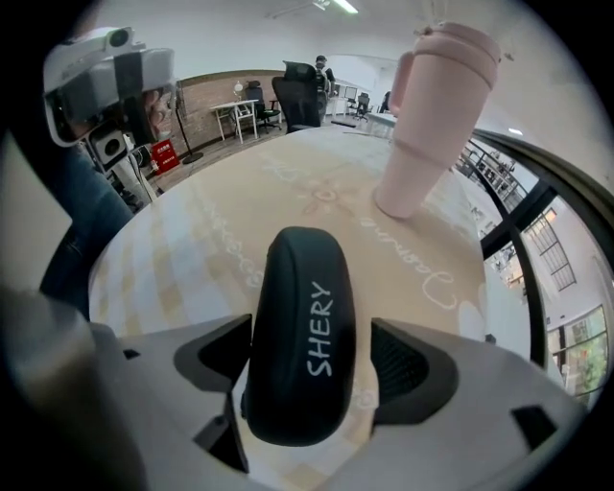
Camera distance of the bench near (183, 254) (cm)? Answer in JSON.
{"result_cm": 15.2}
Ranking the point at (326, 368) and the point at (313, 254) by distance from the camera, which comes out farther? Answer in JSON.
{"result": "point at (313, 254)"}
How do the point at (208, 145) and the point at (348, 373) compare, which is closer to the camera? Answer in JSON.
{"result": "point at (348, 373)"}
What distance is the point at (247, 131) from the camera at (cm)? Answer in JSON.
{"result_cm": 234.9}
